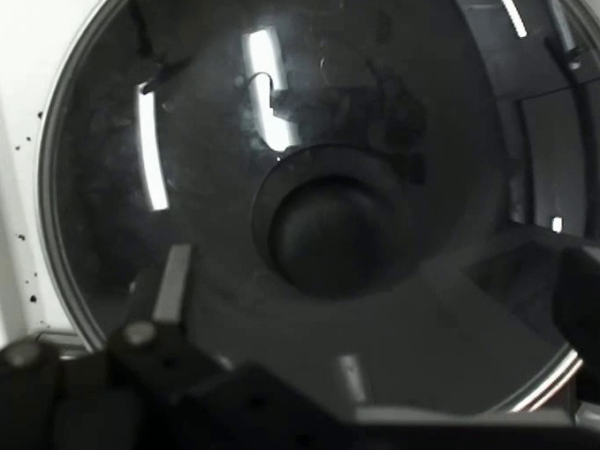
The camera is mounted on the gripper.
Which is farther from the spot the photo was taken from, the knob located at (333, 230) or the surface at (95, 337)? Answer in a sentence.
Of the knob located at (333, 230) and the surface at (95, 337), the one farther from the camera is the surface at (95, 337).
Camera-to-surface at (52, 220) range? Answer in a sentence.
Seen from the camera, the surface at (52, 220) lies at a depth of 28.2 cm.
Estimate the true distance between the knob located at (333, 230) and the surface at (47, 64). Answer in a sentence.
A straight line from the knob located at (333, 230) to the surface at (47, 64) would be 25.9 cm long.
